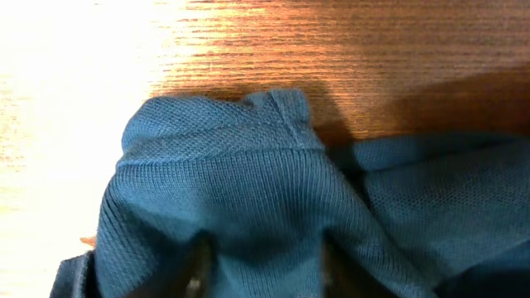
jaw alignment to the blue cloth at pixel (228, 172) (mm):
left 10, up 32
